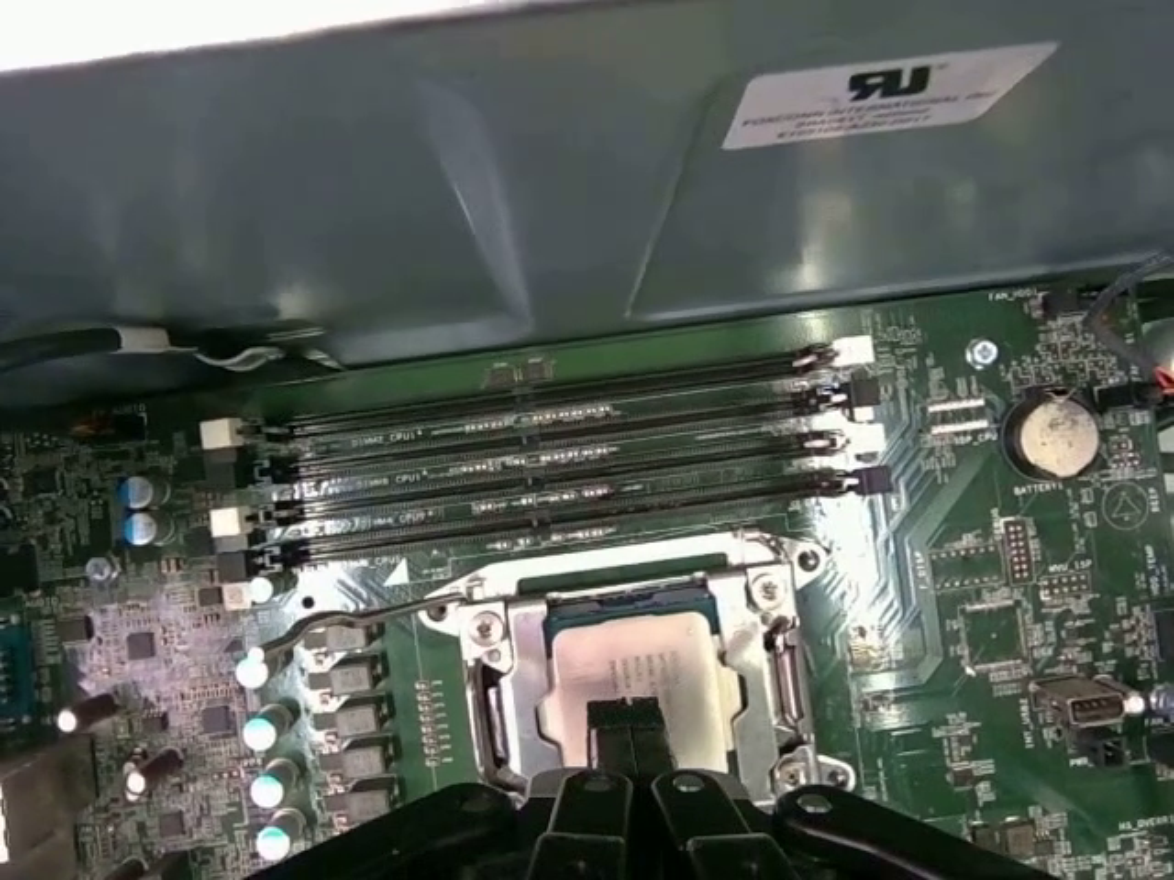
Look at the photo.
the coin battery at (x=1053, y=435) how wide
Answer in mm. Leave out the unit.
23
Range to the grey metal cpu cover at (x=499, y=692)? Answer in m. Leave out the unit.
0.177
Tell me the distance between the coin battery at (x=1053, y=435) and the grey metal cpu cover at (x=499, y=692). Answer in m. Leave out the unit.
0.151
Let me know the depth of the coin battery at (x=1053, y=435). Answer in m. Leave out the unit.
0.180
